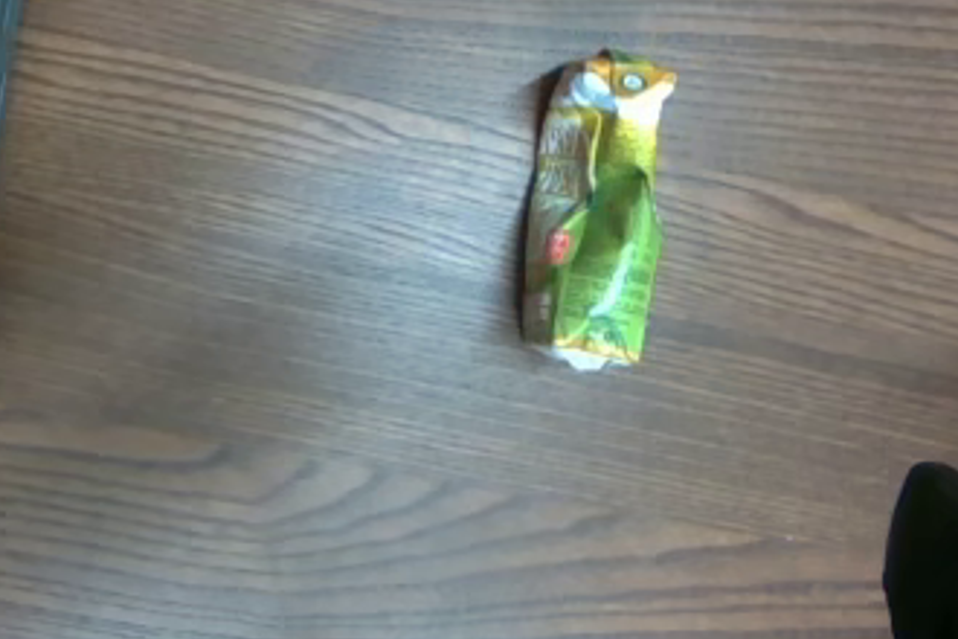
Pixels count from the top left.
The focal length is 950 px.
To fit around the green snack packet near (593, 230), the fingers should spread 5.6 centimeters.
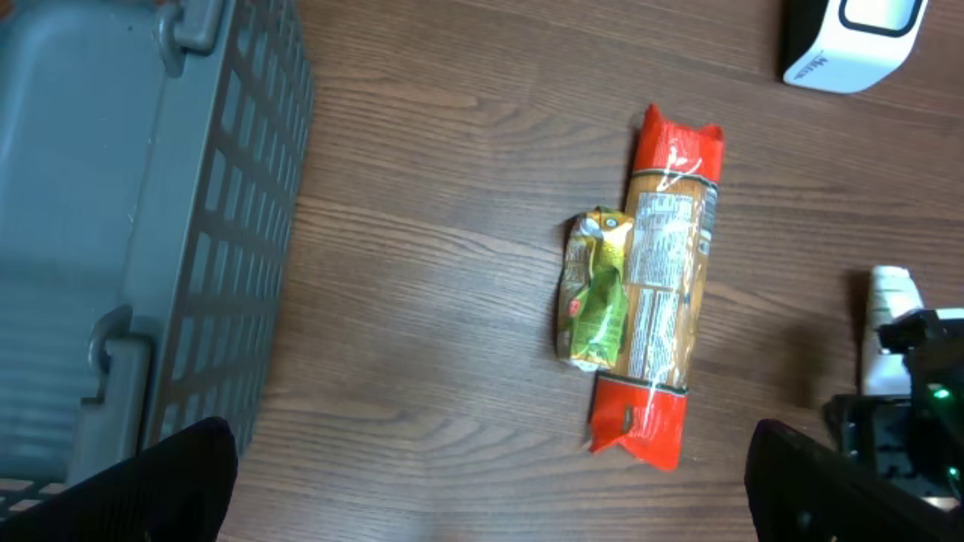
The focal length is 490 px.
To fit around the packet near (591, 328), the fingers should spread 5.4 centimeters.
